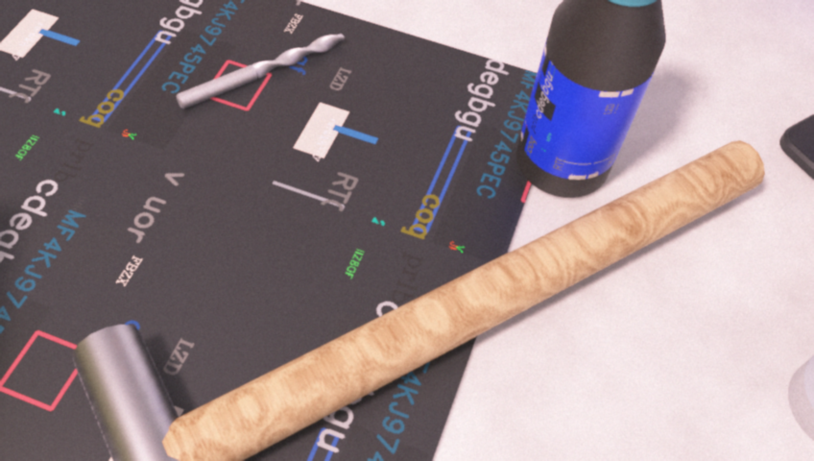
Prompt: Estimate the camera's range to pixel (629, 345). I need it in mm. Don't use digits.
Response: Three hundred forty-nine millimetres

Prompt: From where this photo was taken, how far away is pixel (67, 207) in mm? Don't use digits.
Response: Three hundred sixty-eight millimetres

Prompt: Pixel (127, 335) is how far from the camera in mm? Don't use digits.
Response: Three hundred ten millimetres

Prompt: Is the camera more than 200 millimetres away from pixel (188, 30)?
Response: Yes

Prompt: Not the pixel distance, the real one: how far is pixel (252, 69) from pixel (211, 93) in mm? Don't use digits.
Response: Twenty-five millimetres

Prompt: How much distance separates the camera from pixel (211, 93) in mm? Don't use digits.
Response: Four hundred four millimetres

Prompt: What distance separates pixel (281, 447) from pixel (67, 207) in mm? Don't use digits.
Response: One hundred fifty-three millimetres

